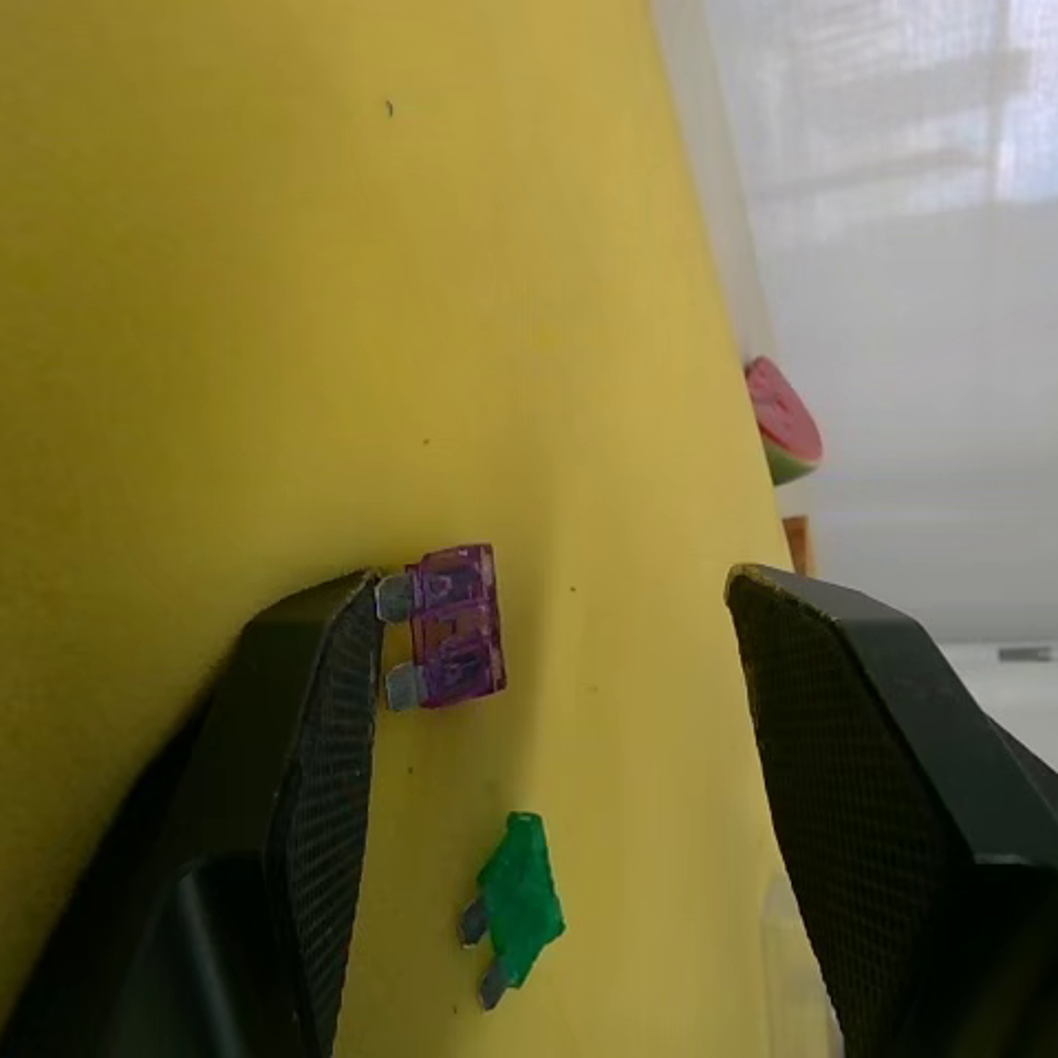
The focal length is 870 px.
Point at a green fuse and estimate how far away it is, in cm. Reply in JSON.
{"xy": [519, 904], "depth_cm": 11.2}
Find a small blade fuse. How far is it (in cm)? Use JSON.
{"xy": [455, 624], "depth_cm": 9.9}
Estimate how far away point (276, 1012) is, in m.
0.06
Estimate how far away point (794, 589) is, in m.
0.08
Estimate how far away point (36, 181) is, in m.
0.07
